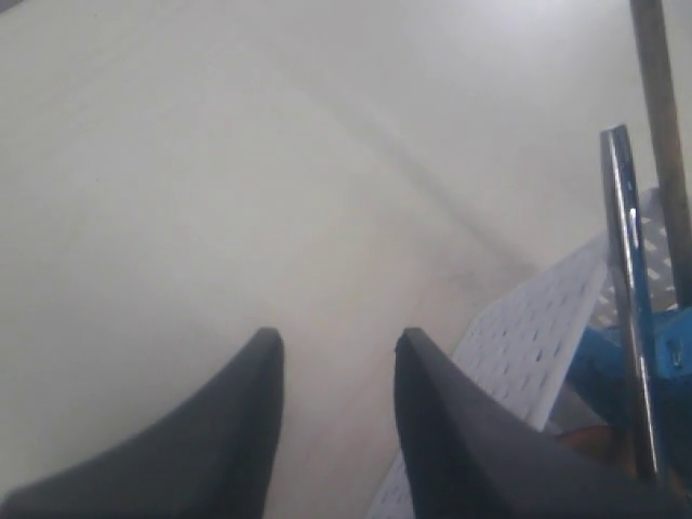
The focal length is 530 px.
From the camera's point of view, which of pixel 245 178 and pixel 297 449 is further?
pixel 245 178

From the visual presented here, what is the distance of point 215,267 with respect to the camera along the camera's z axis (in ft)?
0.66

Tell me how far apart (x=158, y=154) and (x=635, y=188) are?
0.17 meters

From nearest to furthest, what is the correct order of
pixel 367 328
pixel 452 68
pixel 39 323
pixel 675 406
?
pixel 675 406 < pixel 39 323 < pixel 367 328 < pixel 452 68

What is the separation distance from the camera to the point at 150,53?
0.750ft

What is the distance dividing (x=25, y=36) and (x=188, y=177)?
8.6 centimetres

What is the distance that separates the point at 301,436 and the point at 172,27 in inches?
7.09

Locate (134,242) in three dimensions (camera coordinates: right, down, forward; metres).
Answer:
(-0.076, 0.003, 0.195)

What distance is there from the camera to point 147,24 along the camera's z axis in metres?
0.23

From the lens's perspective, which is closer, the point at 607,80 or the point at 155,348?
the point at 155,348

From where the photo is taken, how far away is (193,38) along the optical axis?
0.24 m

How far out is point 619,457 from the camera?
0.498 ft

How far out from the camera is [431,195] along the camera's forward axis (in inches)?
9.60

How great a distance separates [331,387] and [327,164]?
95 mm

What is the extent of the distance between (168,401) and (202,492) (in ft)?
0.44

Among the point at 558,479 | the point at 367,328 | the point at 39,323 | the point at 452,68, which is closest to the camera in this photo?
the point at 558,479

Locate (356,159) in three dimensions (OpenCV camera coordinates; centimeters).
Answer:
(0.6, -3.4, 24.0)

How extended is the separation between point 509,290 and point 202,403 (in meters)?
0.18

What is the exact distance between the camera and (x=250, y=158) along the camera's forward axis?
8.79 inches

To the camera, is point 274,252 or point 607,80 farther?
point 607,80

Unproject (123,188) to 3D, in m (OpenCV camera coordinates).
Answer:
(-0.083, -0.018, 0.202)

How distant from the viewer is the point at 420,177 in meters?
0.25

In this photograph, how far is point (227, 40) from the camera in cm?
24.3
